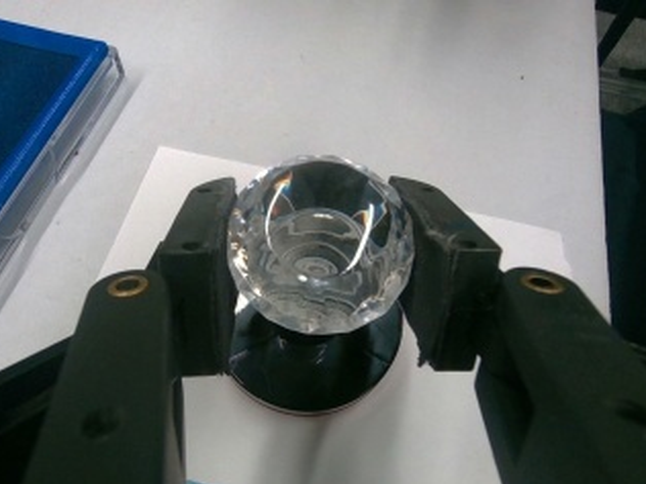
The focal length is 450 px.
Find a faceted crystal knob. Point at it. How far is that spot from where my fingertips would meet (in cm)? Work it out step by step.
Where the fingertips would meet: at (308, 226), depth ≈ 10.8 cm
Faceted crystal knob: at (319, 225), depth ≈ 9.1 cm
Ahead = object depth − fingertip depth = 9.1 − 10.8 = -1.7 cm
Right of the fingertips ≈ 0.2 cm
Down from the fingertips ≈ 0.1 cm
Total distance = √(ahead² + right² + down²) = √((-1.7)² + 0.2² + 0.1²) = 1.7 cm
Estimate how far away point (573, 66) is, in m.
0.193
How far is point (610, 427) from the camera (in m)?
0.049
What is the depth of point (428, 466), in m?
0.120
